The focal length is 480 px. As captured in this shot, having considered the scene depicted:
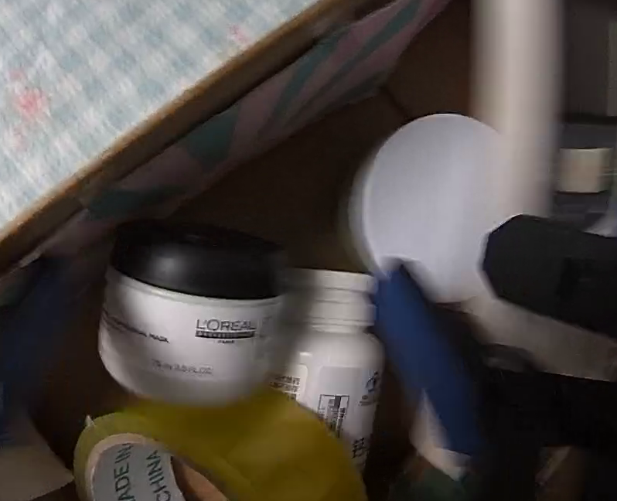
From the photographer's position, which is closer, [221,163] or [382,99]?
[221,163]

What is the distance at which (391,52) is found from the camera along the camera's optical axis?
0.159 m

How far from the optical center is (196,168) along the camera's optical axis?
0.441 ft

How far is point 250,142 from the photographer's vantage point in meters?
0.149

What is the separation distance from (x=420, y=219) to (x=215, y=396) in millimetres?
90

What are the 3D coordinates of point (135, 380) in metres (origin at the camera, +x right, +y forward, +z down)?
(-0.048, 0.129, 0.040)

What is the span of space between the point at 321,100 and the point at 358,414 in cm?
11.0

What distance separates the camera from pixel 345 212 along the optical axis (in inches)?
7.80

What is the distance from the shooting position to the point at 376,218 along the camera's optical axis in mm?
162

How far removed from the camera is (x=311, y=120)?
180 mm

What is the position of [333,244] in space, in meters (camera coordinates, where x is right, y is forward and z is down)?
(0.010, 0.198, -0.002)

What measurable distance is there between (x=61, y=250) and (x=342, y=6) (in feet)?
0.305

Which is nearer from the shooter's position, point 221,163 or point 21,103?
point 221,163

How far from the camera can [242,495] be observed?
0.378 feet

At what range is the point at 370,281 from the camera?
16.8cm

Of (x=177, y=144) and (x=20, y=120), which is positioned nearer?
(x=177, y=144)

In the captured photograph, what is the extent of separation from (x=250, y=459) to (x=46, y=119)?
0.159m
